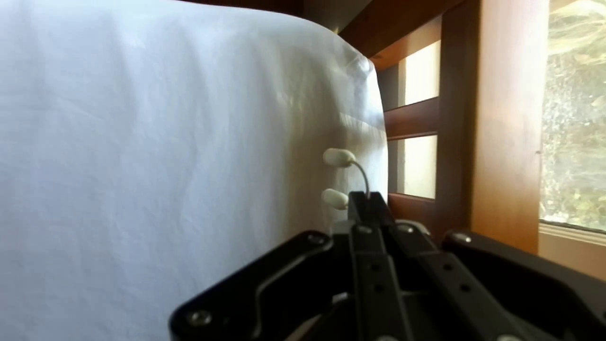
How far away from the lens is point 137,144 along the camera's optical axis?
0.282 meters

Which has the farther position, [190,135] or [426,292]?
[190,135]

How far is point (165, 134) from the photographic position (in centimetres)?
28.9

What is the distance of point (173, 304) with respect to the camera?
27.9 centimetres

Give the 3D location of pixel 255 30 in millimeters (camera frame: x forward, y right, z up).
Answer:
(316, -45, 130)

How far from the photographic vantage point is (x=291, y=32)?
1.077ft

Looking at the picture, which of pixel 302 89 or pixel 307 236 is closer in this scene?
pixel 307 236

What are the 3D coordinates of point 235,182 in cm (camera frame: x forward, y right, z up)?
(30.4, -6.1, -0.9)

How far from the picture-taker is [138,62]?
283mm

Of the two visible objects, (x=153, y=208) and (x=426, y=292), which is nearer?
(x=426, y=292)

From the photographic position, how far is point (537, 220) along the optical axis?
0.277 metres

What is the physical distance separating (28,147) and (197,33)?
6.20 inches

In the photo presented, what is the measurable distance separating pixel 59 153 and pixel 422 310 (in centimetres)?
28.6

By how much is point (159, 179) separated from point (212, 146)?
0.051 metres

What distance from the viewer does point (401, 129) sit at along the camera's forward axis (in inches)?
15.00

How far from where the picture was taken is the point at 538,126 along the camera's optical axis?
10.83 inches

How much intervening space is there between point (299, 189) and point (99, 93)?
0.599 feet

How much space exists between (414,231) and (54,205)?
269mm

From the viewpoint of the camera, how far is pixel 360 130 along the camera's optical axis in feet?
1.155

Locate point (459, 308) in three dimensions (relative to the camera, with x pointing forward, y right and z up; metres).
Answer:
(0.081, 0.036, -0.032)

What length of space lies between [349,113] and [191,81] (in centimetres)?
15.1
